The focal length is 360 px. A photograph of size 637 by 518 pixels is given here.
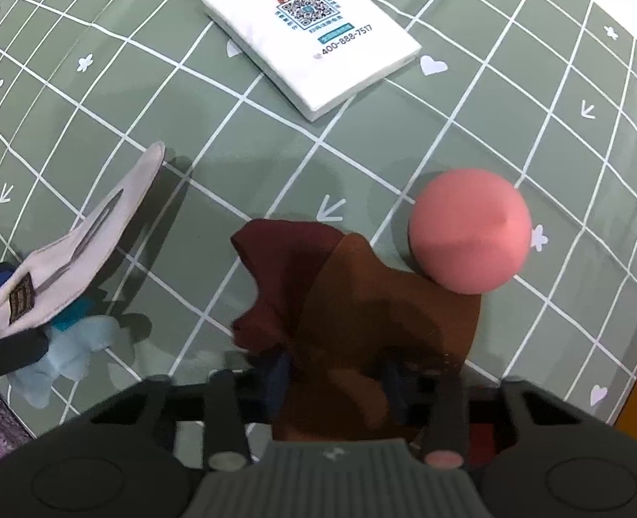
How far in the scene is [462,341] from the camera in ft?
0.503

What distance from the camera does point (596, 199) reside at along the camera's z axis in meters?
0.161

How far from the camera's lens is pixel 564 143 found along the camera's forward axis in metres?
0.163

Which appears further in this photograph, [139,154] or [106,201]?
[139,154]

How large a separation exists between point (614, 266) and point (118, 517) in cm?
23.3

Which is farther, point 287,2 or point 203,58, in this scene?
point 203,58

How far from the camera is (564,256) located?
160 mm

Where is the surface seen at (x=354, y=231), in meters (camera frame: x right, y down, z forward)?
(0.016, -0.012, 0.163)

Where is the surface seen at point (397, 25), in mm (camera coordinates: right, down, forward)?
(36, -111, 147)

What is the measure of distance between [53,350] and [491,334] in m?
0.193

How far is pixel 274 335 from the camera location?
152 millimetres

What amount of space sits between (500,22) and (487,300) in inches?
6.46

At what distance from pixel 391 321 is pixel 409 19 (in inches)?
6.31

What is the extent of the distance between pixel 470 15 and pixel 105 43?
8.63 inches

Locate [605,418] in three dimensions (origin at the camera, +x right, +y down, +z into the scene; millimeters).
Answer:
(170, 95, 154)

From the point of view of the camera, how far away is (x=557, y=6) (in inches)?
6.57

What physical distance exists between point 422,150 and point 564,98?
0.334 ft

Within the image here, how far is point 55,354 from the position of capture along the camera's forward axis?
11.6 centimetres

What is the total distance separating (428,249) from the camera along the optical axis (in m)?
0.138

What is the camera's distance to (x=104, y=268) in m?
0.165

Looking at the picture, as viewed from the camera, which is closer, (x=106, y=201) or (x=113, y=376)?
(x=106, y=201)
